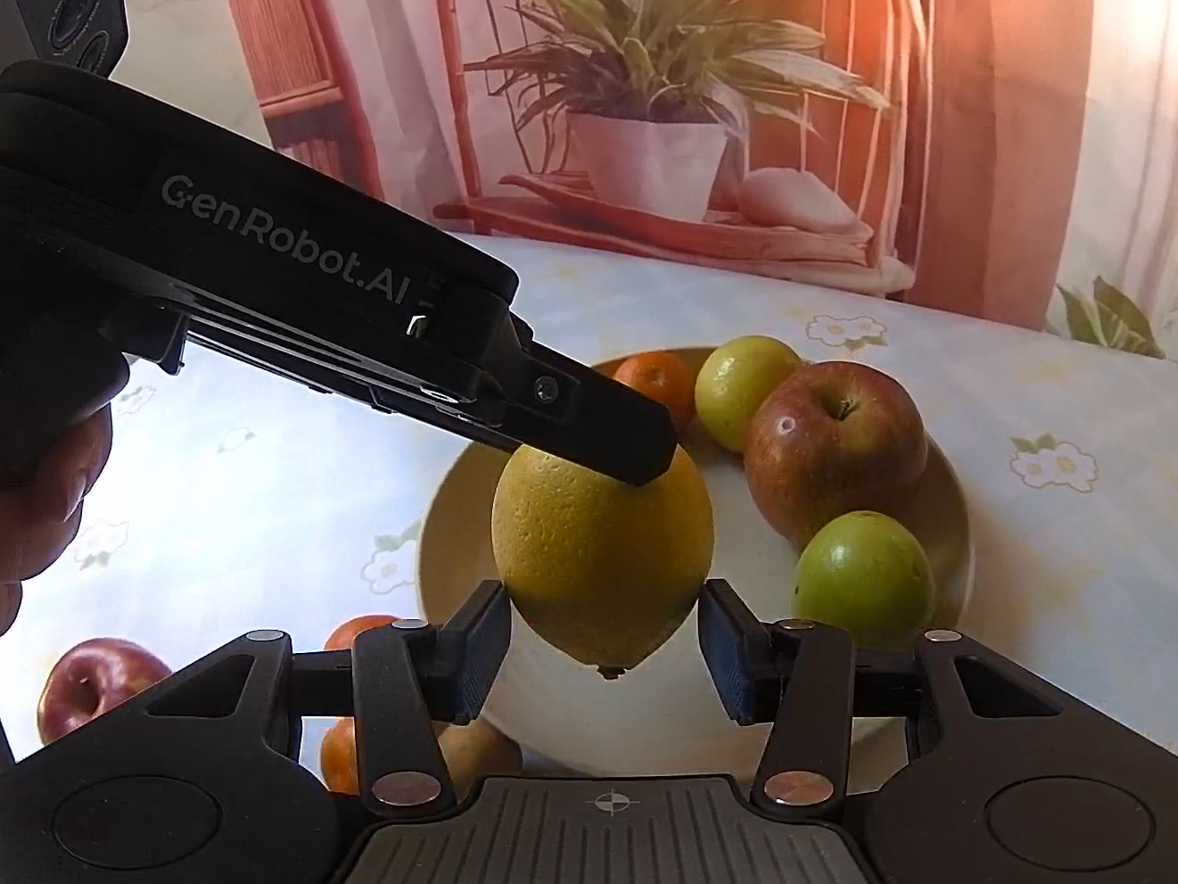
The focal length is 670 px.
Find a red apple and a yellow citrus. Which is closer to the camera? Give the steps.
Red apple: pixel (91, 684), depth: about 16.2 cm
Yellow citrus: pixel (603, 549), depth: about 12.6 cm
Comparison: 12.6 < 16.2
Answer: yellow citrus
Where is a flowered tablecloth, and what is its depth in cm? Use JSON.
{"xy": [1124, 527], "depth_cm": 21.6}
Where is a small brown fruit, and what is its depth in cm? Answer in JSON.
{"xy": [480, 749], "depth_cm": 17.3}
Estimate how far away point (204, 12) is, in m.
0.69
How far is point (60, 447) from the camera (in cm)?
9.4
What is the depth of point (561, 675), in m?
0.21
